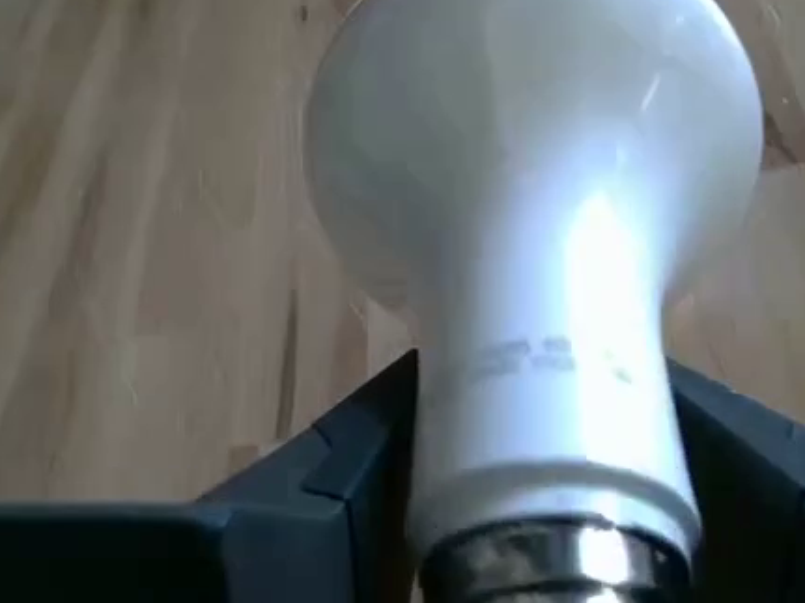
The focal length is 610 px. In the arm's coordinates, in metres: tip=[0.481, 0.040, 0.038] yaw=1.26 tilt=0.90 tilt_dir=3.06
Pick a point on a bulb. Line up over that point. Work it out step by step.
Bulb: pixel (535, 109)
Spot straight below the gripper: (536, 370)
Offset right in the picture ≈ 0.008 m
Offset up in the picture ≈ 0.023 m
Picture right, in the arm's axes = (cos(yaw), sin(yaw)) = (cos(1.26), sin(1.26)) = (0.306, 0.952)
Picture up, in the arm's axes = (-sin(yaw), cos(yaw)) = (-0.952, 0.306)
Move = offset right × picture right + offset up × picture up = 0.008 × (0.306, 0.952) + 0.023 × (-0.952, 0.306) = (-0.019, 0.015) m
Target = tip + move = (0.481, 0.040) + (-0.019, 0.015) = (0.462, 0.055) m
Length of the move = √((-0.019)² + 0.015²) = 0.024 m
Already lined up (within 0.02 m)? 0.024 ≥ 0.02, so no
